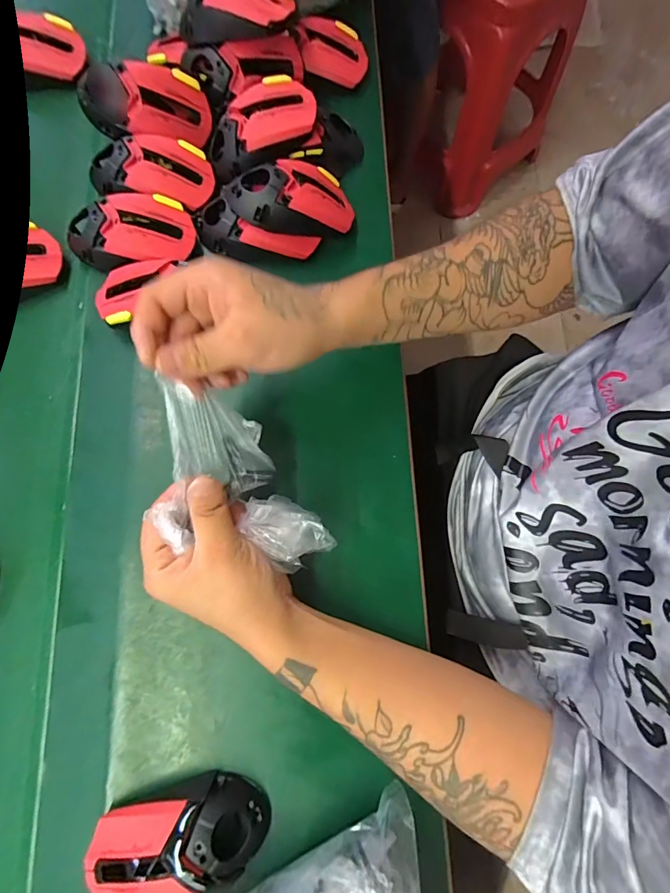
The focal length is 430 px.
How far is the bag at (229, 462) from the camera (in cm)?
30.7
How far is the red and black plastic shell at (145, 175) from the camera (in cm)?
41.7
